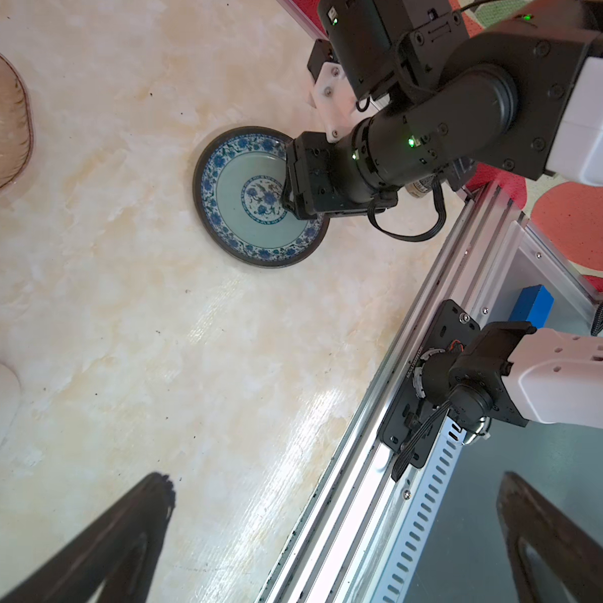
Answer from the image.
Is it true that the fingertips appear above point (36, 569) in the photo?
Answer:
yes
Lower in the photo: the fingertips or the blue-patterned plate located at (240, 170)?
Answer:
the fingertips
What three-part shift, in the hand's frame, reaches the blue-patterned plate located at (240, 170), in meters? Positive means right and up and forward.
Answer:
[-0.095, 0.037, 0.327]
